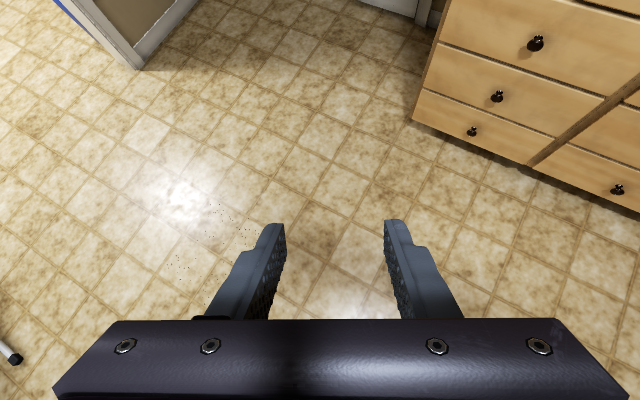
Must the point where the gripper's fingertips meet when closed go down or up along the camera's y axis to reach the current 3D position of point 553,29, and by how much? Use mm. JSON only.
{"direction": "up", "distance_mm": 387}

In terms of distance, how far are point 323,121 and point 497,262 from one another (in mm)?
883

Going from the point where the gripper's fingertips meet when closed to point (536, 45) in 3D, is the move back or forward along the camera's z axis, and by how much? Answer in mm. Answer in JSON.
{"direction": "forward", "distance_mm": 496}

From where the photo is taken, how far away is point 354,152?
1.26 m

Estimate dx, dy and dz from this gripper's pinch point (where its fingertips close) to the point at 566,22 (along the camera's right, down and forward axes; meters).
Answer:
(0.503, -0.388, 0.454)

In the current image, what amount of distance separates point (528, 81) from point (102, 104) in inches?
69.69

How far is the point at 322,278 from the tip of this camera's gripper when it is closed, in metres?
0.98

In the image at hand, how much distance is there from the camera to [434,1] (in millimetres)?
1329

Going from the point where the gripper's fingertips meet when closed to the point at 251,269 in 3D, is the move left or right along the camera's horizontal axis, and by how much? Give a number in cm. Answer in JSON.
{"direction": "left", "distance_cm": 3.5}

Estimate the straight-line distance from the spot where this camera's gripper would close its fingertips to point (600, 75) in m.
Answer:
0.86

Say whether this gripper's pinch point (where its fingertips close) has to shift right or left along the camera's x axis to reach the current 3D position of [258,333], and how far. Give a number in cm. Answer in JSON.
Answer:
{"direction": "left", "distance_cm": 2.2}

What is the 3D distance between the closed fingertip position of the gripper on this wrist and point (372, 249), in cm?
99.3

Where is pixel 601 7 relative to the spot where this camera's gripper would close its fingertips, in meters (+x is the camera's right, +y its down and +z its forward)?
(0.536, -0.392, 0.413)

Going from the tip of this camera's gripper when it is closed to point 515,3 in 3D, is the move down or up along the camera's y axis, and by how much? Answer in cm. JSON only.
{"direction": "up", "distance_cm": 43.9}

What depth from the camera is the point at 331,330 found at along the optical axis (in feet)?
0.23

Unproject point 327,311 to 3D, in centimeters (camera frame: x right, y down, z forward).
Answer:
(2.7, 39.9, 106.6)

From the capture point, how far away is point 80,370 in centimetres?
6.5

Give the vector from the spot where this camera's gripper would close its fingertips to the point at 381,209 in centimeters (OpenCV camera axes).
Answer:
(23.4, 1.7, 100.7)

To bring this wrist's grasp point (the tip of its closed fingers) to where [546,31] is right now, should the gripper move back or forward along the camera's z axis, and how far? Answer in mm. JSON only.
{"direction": "forward", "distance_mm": 488}

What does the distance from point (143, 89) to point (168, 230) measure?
2.512 ft
